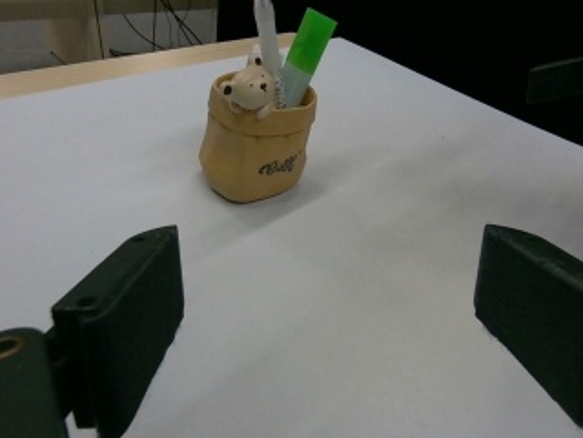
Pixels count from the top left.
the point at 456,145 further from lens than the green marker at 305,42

yes

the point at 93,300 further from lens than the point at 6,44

no

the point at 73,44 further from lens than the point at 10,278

yes

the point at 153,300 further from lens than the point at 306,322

no

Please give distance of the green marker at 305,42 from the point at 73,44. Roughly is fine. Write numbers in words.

one thousand seven hundred ninety-seven millimetres

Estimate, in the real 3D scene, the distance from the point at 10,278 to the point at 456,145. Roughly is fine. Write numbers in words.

four hundred twenty-six millimetres

